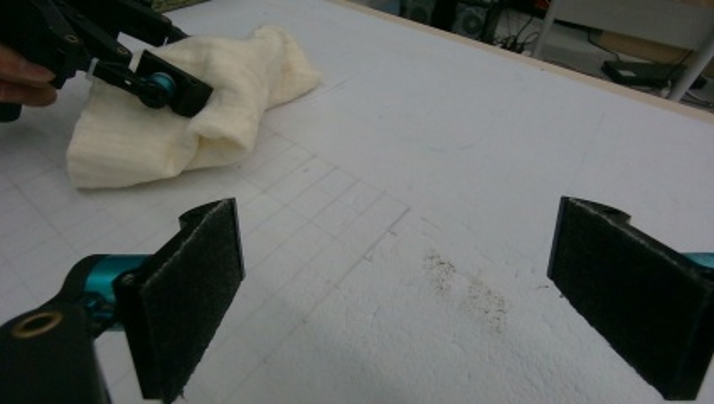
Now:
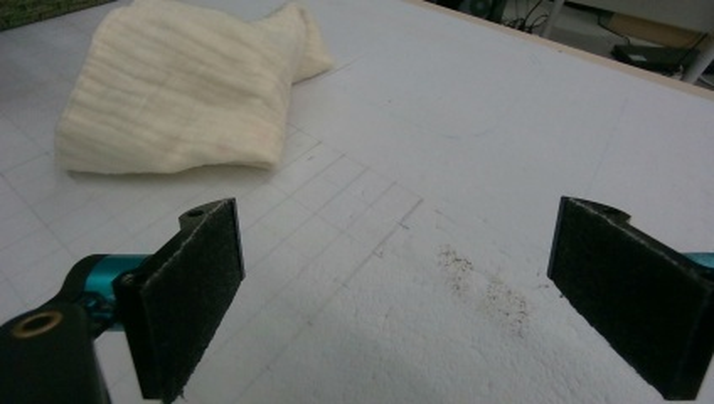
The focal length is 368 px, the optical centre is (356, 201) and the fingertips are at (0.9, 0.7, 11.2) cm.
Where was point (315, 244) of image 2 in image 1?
[309, 249]
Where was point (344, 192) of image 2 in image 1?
[337, 202]
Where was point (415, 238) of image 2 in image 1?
[402, 243]
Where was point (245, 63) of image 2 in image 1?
[227, 75]
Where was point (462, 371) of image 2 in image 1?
[444, 363]
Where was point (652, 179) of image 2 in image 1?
[626, 188]
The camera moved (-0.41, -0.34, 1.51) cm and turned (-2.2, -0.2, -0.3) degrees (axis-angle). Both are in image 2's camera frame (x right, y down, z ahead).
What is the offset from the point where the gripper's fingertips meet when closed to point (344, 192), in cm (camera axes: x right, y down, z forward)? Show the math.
Match in image 1: (337, 202)
Lens distortion: small
Without the rotation = (337, 202) rotated by (2.2, 0.2, 0.3) degrees = (338, 188)
Parallax in x = 338 - 344 = -6 px, too small to triangulate
Estimated depth ≈ 21.1 cm
Right of the camera = (x - centre x) * depth / focal length = (344 - 356) * 21.1 / 368 = -0.7 cm
Down from the camera = (y - centre y) * depth / focal length = (192 - 201) * 21.1 / 368 = -0.5 cm
From the fingertips = (right, down, depth) - fingertips = (-0.7, -0.5, 21.1) - (0.9, 0.7, 11.2) = (-1.6, -1.2, 9.9) cm
Between the fingers? no
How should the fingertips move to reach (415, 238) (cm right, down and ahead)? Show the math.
Match in image 1: (402, 243)
Lens distortion: small
Without the rotation = (402, 243) rotated by (2.2, 0.2, 0.3) degrees = (403, 229)
Parallax in x = 403 - 415 = -12 px
Pixels from centre = 403 - 356 = 47 px
Depth = (focal length * move right - pixels from centre * move ahead) / parallax = (368 * (-0.41) - 47 * 1.51) / (-12) = (-150.88 - 70.97) / (-12) = -221.85 / (-12) = 18.5 cm
Right of the camera = (x - centre x) * depth / focal length = (415 - 356) * 18.5 / 368 = 3.0 cm
Down from the camera = (y - centre y) * depth / focal length = (238 - 201) * 18.5 / 368 = 1.9 cm
From the fingertips = (right, down, depth) - fingertips = (3.0, 1.9, 18.5) - (0.9, 0.7, 11.2) = (2.1, 1.2, 7.3) cm
Between the fingers? no
